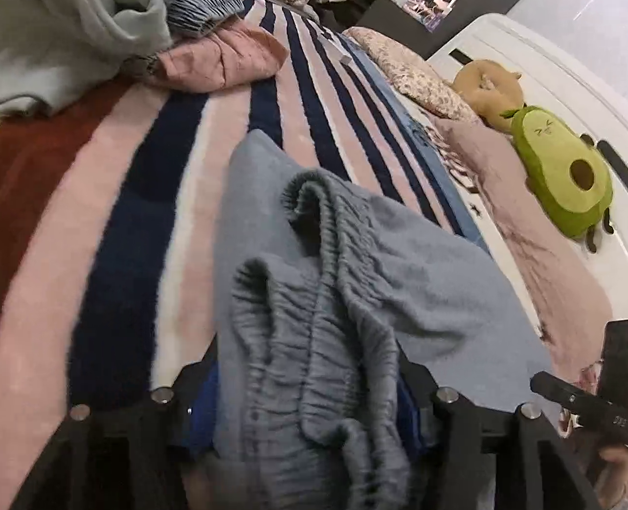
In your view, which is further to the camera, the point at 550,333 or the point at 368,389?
the point at 550,333

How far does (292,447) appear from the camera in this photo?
8.6 centimetres

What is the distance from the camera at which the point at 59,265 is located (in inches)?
3.46

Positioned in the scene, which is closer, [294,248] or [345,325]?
[345,325]

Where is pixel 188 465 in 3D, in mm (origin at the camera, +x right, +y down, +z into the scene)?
(-43, 73, 79)

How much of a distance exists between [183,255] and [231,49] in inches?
8.61

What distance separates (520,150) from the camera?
614 mm

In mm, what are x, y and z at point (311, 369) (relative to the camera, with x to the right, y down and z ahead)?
(-1, 40, 101)

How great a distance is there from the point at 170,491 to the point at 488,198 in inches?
24.30

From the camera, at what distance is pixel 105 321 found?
0.296ft

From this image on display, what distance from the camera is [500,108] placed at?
2.501 feet

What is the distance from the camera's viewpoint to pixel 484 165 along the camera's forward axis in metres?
0.549

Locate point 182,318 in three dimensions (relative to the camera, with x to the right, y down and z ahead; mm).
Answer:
(-53, 25, 111)

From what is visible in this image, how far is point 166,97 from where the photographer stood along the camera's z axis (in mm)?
188

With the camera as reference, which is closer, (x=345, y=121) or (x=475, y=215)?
(x=345, y=121)

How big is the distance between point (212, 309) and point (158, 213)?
0.182 ft

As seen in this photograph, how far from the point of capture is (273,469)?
3.14 inches

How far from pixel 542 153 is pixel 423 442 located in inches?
31.42

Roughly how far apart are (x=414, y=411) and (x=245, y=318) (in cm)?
7.0

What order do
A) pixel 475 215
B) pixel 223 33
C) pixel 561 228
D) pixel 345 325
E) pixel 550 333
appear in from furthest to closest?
1. pixel 561 228
2. pixel 475 215
3. pixel 550 333
4. pixel 223 33
5. pixel 345 325

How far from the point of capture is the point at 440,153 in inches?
21.03

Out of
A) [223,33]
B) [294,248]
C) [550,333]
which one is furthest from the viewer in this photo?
[550,333]
